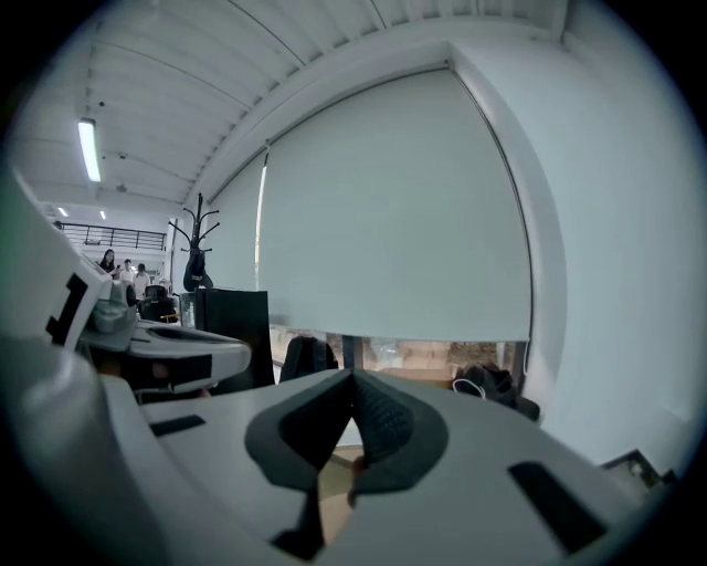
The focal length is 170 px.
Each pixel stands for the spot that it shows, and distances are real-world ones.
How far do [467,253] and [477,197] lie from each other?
27.0cm

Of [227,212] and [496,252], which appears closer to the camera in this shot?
[496,252]

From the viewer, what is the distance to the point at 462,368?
22.65 inches

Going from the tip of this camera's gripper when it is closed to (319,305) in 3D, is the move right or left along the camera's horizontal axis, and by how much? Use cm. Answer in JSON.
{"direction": "left", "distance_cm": 19.4}

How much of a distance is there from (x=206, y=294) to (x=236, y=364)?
699 mm

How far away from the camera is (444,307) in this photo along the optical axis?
0.663 m

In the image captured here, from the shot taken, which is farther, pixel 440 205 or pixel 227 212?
pixel 227 212

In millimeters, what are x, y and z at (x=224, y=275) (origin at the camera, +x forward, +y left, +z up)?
(1561, 1426, 104)

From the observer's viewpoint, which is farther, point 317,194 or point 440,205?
point 317,194

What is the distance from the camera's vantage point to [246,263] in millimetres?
1329

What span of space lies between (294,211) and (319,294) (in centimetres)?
61.1

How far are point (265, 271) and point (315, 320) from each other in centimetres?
58.6

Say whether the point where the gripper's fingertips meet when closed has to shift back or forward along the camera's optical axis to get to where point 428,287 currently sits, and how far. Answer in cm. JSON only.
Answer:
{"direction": "forward", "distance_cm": 58.9}

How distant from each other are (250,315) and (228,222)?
1.516 metres

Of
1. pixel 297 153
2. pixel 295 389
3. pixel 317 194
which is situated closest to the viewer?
pixel 295 389

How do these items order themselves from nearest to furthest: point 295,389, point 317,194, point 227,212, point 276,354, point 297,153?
point 295,389 < point 317,194 < point 297,153 < point 276,354 < point 227,212

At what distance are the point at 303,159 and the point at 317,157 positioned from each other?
149mm

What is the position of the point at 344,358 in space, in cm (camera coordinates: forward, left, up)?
(92.0, 6.2, -42.6)

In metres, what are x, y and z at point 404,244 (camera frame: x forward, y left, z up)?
(0.743, -0.231, 0.187)

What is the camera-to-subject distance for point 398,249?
2.484ft

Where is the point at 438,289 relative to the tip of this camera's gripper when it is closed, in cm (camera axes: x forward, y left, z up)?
(57.1, -36.6, 3.7)

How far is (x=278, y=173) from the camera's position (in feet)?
3.847

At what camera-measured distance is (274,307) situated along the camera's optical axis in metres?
1.121

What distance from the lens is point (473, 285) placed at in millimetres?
613

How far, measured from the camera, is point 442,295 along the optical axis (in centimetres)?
66.8

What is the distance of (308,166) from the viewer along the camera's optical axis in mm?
1024

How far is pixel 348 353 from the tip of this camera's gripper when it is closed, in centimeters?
87.1
